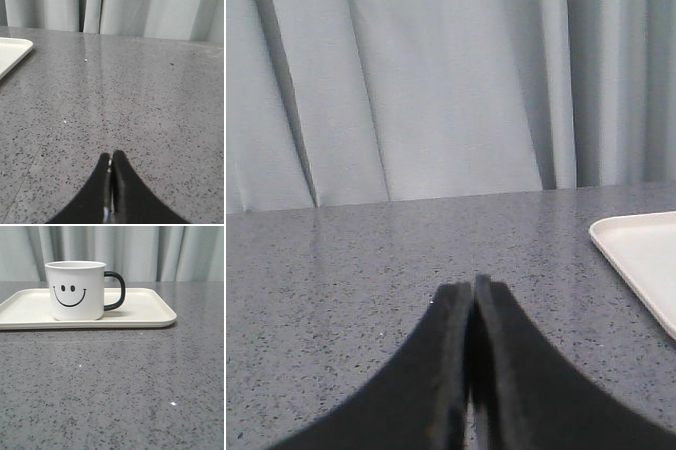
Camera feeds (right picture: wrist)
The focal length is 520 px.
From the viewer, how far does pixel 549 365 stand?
0.077m

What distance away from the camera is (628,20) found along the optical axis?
0.563 metres

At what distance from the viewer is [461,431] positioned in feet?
0.257

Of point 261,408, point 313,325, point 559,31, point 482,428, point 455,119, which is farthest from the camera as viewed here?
point 455,119

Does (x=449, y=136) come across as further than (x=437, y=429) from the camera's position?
Yes

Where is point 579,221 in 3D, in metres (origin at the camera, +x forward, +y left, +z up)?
(0.504, -0.126, 0.003)

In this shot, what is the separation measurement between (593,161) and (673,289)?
295 mm

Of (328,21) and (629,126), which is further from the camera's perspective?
(629,126)

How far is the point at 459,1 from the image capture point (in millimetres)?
548

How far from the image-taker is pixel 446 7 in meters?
0.550

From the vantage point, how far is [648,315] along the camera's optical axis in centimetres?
32.8

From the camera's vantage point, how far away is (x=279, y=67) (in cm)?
58.4

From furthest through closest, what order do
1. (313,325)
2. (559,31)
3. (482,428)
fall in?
1. (559,31)
2. (313,325)
3. (482,428)

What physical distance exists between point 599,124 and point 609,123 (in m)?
0.012

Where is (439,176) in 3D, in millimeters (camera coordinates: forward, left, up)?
(616, 14, 58)

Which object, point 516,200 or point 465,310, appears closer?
point 465,310

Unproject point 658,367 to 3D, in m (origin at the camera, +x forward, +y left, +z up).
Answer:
(0.277, -0.110, -0.075)

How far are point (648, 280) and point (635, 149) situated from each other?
11.70 inches

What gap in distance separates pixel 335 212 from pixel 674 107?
0.417m

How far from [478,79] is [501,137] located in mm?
71

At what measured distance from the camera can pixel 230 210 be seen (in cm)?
63.2

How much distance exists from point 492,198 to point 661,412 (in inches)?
14.96

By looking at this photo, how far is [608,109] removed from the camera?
58.9 centimetres
